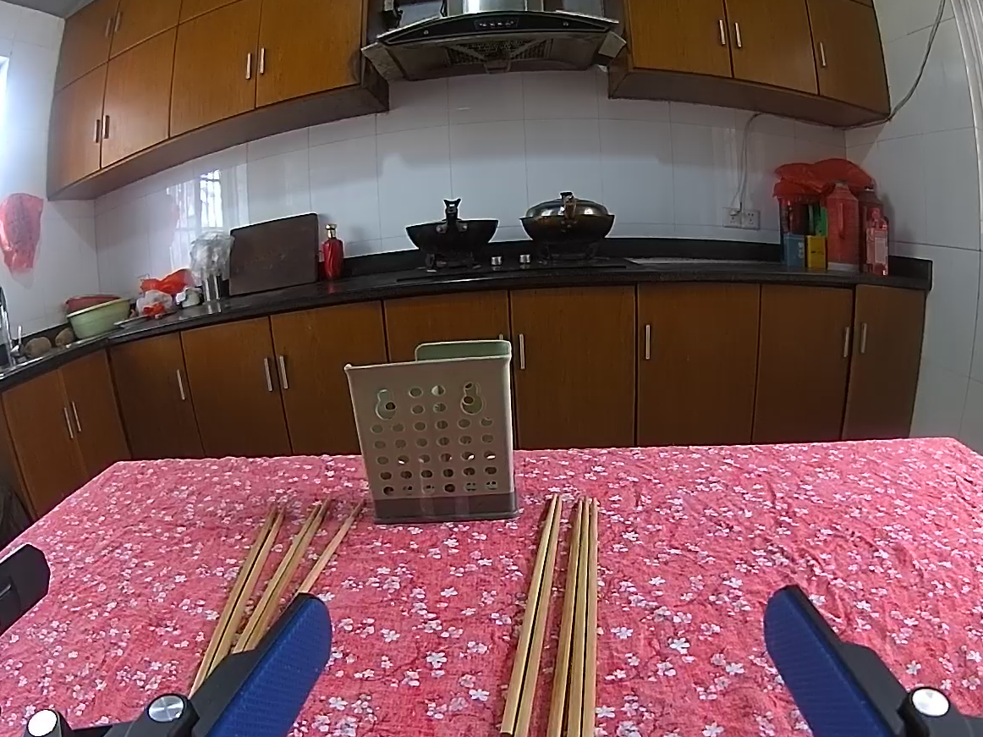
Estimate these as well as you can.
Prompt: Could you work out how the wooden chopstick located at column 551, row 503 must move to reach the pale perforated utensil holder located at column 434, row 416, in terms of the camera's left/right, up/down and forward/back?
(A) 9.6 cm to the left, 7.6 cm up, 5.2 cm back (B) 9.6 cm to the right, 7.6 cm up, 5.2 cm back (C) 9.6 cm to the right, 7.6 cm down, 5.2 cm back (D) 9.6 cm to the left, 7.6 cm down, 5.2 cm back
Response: (A)

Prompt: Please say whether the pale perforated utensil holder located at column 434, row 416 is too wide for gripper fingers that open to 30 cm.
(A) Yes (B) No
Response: (B)

